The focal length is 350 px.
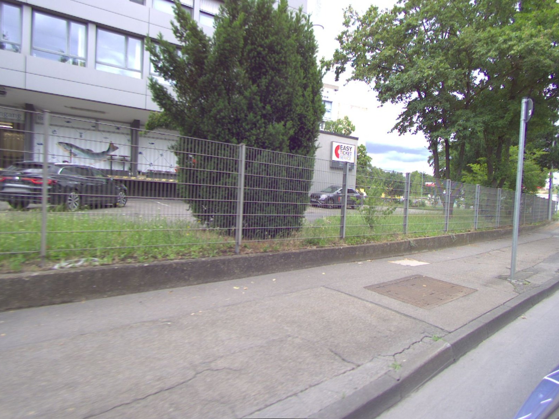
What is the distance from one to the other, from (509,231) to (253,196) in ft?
41.3

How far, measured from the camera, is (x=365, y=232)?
25.6 feet

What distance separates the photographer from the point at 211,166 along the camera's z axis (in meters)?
5.88

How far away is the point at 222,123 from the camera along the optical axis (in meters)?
5.74

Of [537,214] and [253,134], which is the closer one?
[253,134]

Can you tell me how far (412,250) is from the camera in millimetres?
8438

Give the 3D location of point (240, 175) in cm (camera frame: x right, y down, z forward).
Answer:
(-68, -56, 595)

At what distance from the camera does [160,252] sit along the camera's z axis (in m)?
4.65

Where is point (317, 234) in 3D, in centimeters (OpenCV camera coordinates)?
(74, 46, 681)

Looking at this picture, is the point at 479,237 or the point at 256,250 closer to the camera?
the point at 256,250

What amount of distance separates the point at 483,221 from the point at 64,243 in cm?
1411

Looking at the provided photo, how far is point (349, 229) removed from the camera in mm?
8068

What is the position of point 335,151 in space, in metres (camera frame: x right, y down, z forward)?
(4.31, -4.34, 26.79)

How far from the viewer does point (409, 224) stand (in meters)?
9.74

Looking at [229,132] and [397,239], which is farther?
[397,239]

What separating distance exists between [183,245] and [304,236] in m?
2.57

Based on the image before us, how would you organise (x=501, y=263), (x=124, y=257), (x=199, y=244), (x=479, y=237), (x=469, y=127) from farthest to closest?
(x=469, y=127) → (x=479, y=237) → (x=501, y=263) → (x=199, y=244) → (x=124, y=257)

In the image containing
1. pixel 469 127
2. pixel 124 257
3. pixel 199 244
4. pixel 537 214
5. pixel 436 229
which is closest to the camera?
pixel 124 257

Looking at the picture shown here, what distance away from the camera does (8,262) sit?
3.58m

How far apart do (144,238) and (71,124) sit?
55.3 ft

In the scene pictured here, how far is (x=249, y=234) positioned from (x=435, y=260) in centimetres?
423

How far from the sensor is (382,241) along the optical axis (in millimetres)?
7545

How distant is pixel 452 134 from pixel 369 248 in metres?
8.63
